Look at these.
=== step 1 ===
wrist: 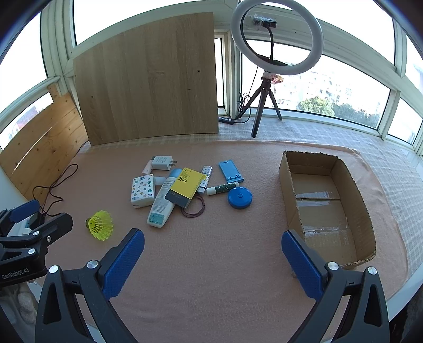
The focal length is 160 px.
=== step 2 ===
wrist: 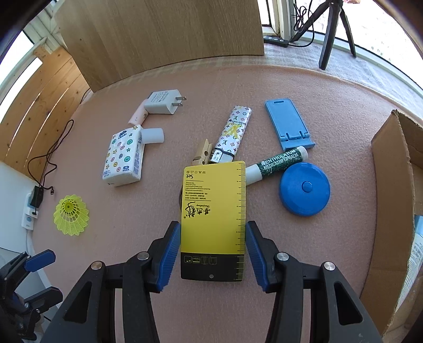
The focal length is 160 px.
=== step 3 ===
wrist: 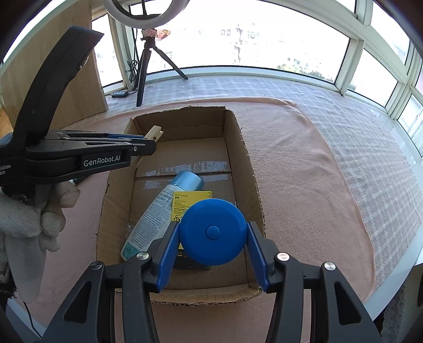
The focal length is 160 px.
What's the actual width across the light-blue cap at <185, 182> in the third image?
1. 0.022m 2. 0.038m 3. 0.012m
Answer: 2
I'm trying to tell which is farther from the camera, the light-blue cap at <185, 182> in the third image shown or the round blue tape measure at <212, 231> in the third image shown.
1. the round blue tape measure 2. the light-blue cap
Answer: 2
